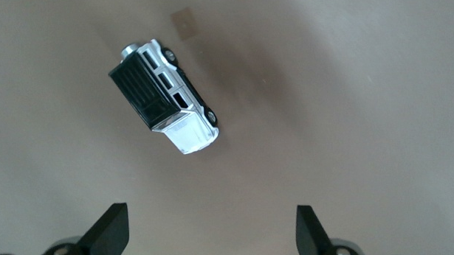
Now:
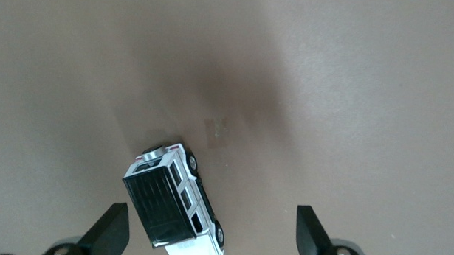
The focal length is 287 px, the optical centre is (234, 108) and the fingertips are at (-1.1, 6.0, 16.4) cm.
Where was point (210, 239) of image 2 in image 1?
[199, 116]
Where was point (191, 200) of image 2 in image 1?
[171, 82]
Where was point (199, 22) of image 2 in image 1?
out of view
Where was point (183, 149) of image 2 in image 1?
[157, 44]
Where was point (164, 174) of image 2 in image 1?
[138, 59]
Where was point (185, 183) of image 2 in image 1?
[162, 68]
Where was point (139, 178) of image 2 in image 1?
[120, 69]
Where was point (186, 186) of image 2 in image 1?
[164, 71]
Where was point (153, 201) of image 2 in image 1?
[136, 85]
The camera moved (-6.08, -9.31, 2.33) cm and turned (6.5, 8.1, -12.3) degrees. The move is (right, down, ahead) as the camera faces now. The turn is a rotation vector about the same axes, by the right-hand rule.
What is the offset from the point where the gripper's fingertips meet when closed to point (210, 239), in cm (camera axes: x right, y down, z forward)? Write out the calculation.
In image 1: (199, 116)
Lens distortion: small
Corrected for the turn = (199, 116) rotated by (-6.5, -8.1, 12.3) degrees = (152, 137)
Disparity in y = 137 − 239 = -102 px
Pixels from centre = 137 − 108 = 29 px
Depth = (focal length × move down − pixels from centre × move ahead) / disparity = (287 × (-9.31) − 29 × 2.33) / (-102) = (-2671.97 − 67.57) / (-102) = -2739.54 / (-102) = 26.9 cm
Right of the camera = (x − centre x) × depth / focal length = (210 − 234) × 26.9 / 287 = -2.2 cm
Down from the camera = (y − centre y) × depth / focal length = (239 − 108) × 26.9 / 287 = 12.3 cm
From the fingertips = (right, down, depth) − fingertips = (-2.2, 12.3, 26.9) − (-1.1, 6.0, 16.4) = (-1.1, 6.3, 10.5) cm
Is that point where the fingertips would close? no
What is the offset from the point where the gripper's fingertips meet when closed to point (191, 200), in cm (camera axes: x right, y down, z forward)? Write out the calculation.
In image 1: (171, 82)
Lens distortion: small
Corrected for the turn = (171, 82) rotated by (-6.5, -8.1, 12.3) degrees = (131, 96)
Disparity in y = 96 − 200 = -104 px
Pixels from centre = 96 − 108 = -12 px
Depth = (focal length × move down − pixels from centre × move ahead) / disparity = (287 × (-9.31) − (-12) × 2.33) / (-104) = (-2671.97 − (-27.96)) / (-104) = -2644.01 / (-104) = 25.4 cm
Right of the camera = (x − centre x) × depth / focal length = (191 − 234) × 25.4 / 287 = -3.8 cm
Down from the camera = (y − centre y) × depth / focal length = (200 − 108) × 25.4 / 287 = 8.1 cm
From the fingertips = (right, down, depth) − fingertips = (-3.8, 8.1, 25.4) − (-1.1, 6.0, 16.4) = (-2.7, 2.1, 9.0) cm
Is that point where the fingertips would close? no
